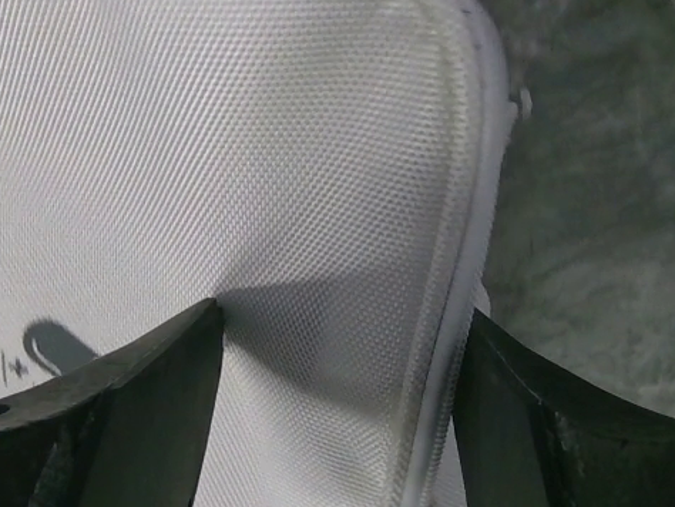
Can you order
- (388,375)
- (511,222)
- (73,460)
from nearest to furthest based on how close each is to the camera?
(73,460) → (388,375) → (511,222)

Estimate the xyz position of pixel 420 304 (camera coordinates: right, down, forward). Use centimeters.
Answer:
(1.7, 1.0, 11.5)

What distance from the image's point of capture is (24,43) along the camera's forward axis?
0.141 m

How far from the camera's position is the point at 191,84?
124 mm

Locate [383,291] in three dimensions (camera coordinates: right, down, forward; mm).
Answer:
(10, 8, 117)

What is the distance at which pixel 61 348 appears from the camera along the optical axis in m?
0.174

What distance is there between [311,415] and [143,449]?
4.9 centimetres

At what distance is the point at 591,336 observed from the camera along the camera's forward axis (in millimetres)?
188

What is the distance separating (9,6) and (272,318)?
0.335 ft

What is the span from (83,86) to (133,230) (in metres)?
0.037

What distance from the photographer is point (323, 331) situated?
4.99 inches

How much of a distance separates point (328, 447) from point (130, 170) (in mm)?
84

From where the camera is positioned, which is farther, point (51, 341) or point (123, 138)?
point (51, 341)

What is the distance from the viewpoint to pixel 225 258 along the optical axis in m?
0.136

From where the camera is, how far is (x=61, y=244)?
0.159 m

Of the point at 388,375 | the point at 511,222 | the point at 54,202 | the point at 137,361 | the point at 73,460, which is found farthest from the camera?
the point at 511,222

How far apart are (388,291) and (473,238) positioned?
21 millimetres

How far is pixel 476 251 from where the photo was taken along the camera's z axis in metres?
0.109

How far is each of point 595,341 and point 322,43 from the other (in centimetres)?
14.0

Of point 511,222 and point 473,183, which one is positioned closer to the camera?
point 473,183

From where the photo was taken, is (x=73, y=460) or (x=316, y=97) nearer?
(x=73, y=460)

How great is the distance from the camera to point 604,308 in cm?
18.3

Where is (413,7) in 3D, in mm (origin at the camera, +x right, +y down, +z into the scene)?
(14, -44, 100)
